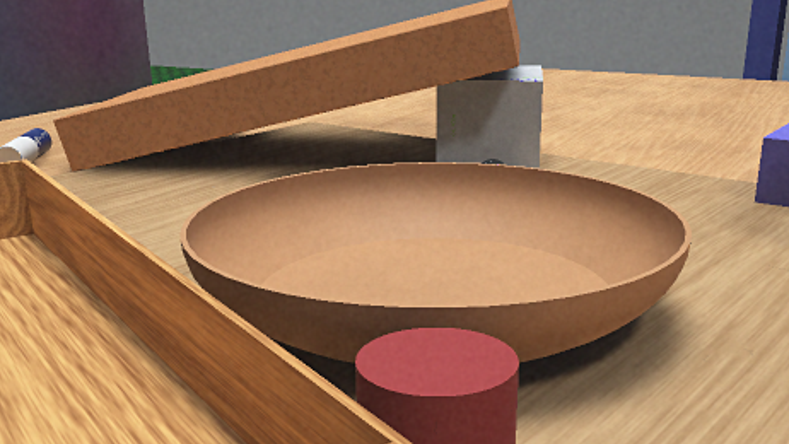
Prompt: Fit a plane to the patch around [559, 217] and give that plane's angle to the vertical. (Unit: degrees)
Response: approx. 42°

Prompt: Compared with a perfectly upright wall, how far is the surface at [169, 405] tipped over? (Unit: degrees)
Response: approx. 90°

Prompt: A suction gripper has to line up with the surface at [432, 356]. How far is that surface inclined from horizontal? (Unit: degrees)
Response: approx. 0°

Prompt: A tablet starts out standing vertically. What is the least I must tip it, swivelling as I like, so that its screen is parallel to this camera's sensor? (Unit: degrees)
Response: approx. 16°

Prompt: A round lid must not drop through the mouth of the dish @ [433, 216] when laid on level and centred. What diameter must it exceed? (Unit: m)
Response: approx. 0.15 metres

